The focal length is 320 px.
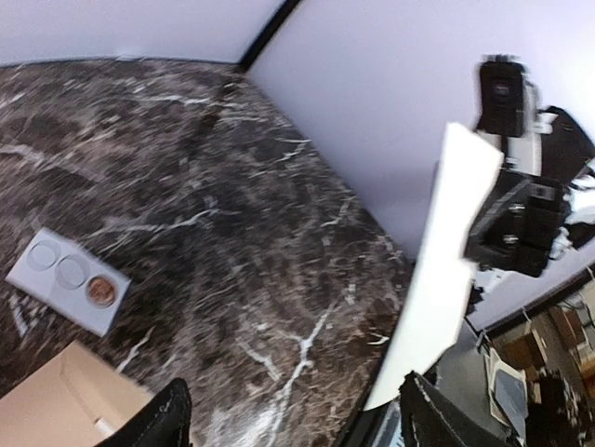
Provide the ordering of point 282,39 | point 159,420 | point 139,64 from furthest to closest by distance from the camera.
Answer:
point 282,39
point 139,64
point 159,420

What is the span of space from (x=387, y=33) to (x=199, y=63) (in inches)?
17.80

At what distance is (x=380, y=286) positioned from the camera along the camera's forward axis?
583 millimetres

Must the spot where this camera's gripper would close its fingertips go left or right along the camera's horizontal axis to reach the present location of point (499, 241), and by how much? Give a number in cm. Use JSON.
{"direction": "right", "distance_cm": 13.8}

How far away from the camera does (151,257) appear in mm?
333

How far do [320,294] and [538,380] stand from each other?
141.87 inches

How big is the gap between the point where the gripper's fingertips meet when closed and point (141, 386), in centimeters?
22.8

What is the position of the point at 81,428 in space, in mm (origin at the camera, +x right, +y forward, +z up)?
(-172, 187, -168)

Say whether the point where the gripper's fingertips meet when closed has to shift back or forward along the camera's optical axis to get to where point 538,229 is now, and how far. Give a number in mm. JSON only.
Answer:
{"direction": "forward", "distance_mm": 86}

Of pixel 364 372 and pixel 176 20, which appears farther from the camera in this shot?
pixel 176 20

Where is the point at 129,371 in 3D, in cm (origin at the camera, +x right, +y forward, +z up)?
(-14.7, 24.8, -13.4)

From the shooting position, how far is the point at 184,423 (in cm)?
8.4

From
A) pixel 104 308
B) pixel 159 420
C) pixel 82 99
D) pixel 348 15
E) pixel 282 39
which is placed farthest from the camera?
pixel 282 39

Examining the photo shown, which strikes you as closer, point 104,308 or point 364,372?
point 104,308

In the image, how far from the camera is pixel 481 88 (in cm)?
17.5

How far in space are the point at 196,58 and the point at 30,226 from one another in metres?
0.602

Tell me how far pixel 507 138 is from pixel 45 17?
61.7cm

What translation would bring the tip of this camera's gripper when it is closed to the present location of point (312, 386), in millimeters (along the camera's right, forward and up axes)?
(26, 269, -145)

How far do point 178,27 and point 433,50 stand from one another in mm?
567

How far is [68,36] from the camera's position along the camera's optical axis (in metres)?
0.390

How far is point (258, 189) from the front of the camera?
1.727 feet

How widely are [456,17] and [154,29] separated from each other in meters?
0.654

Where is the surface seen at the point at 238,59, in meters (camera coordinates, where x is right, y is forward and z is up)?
(-0.144, 0.813, 0.467)

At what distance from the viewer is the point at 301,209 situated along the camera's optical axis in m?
0.564

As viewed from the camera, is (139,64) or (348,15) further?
(348,15)

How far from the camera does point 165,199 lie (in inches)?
15.46

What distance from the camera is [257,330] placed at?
14.38 inches
